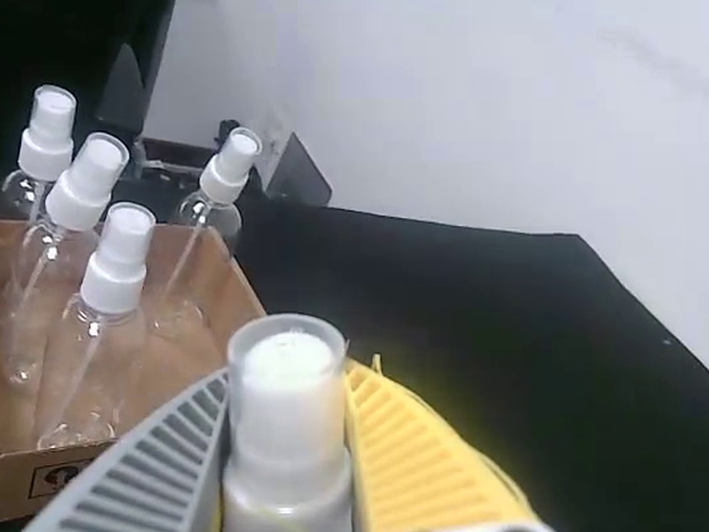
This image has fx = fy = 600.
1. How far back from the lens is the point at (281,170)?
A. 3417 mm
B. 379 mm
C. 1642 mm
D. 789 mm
C. 1642 mm
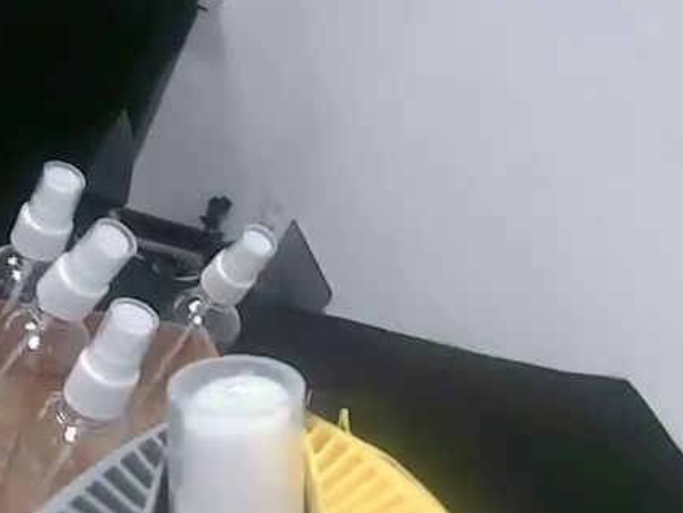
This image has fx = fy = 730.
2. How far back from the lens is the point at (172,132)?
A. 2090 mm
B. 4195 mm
A. 2090 mm
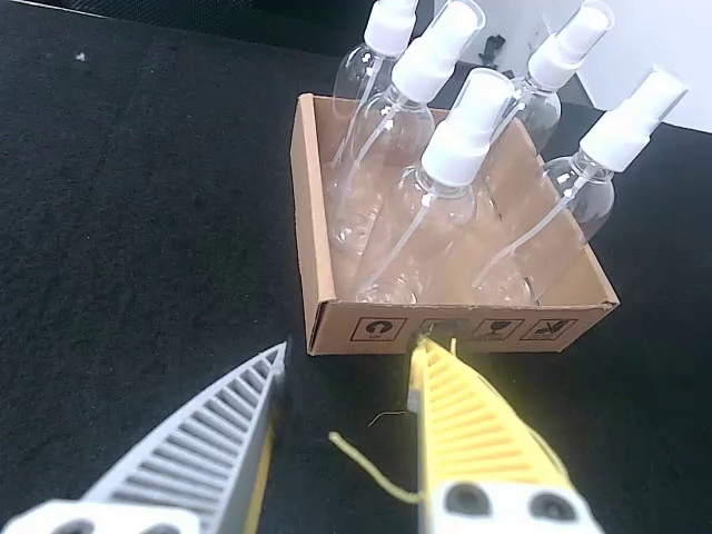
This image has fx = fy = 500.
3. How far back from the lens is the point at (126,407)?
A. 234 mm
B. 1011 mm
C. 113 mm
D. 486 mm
A. 234 mm
